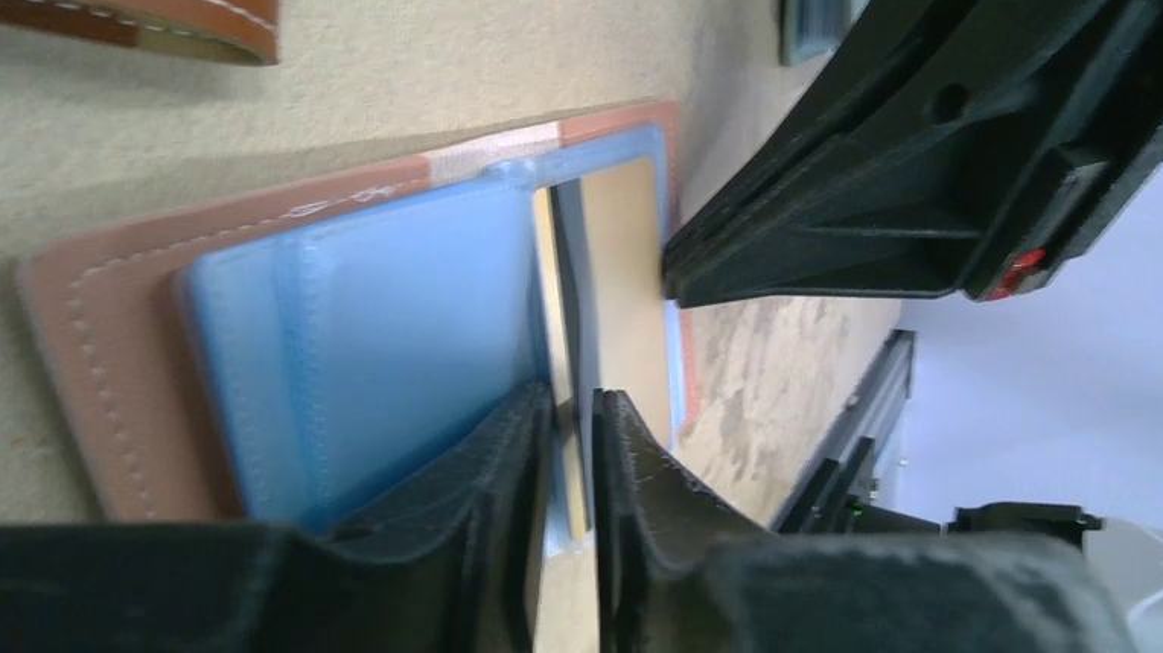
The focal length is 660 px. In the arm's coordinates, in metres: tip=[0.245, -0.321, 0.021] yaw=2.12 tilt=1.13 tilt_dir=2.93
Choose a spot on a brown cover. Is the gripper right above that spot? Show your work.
Brown cover: at (95, 283)
Going straight down, the gripper lands at: (523, 389)
Offset right in the picture: about -0.085 m
Offset up in the picture: about 0.033 m
Picture right, in the arm's axes = (cos(yaw), sin(yaw)) = (cos(2.12), sin(2.12)) = (-0.522, 0.853)
Picture up, in the arm's axes = (-sin(yaw), cos(yaw)) = (-0.853, -0.522)
Move = offset right * picture right + offset up * picture up = -0.085 * (-0.522, 0.853) + 0.033 * (-0.853, -0.522) = (0.016, -0.090) m
Target = tip + move = (0.245, -0.321) + (0.016, -0.090) = (0.261, -0.411) m
Length of the move = sqrt(0.016^2 + (-0.090)^2) = 0.091 m
Lined up (within 0.02 m)? 0.091 >= 0.02, so no
